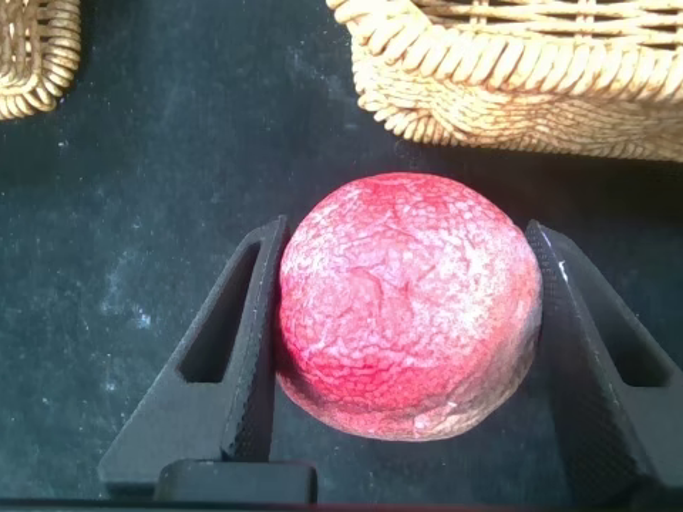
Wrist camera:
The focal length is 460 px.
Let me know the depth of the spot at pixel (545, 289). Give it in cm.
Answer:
11.2cm
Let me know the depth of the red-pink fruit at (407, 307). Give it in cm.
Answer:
9.2cm
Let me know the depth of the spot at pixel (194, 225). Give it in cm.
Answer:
15.8cm
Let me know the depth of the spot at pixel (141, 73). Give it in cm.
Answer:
15.7cm
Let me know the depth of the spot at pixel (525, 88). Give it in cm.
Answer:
8.3cm
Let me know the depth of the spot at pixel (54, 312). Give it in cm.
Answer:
16.7cm
